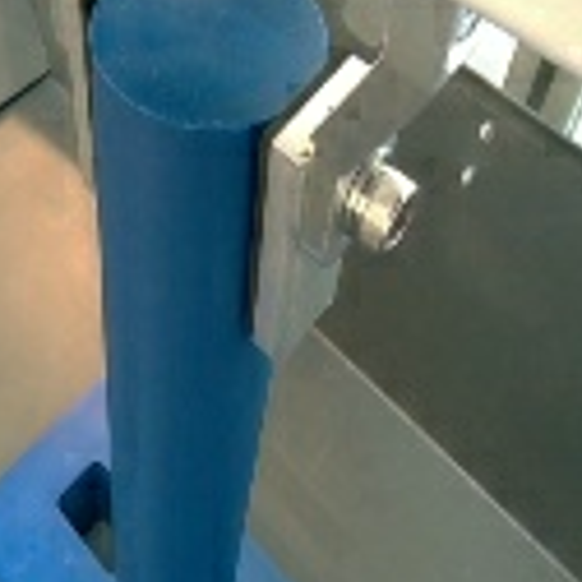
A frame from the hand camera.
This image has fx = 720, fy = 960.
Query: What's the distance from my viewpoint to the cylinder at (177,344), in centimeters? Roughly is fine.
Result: 14 cm
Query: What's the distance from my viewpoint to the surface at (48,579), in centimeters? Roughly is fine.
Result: 31 cm
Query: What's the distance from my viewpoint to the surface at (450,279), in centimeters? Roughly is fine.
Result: 39 cm
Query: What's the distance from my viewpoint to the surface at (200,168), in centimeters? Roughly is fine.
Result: 11 cm
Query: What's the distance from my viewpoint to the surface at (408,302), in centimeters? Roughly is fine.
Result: 41 cm
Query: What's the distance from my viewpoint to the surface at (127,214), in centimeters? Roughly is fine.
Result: 12 cm
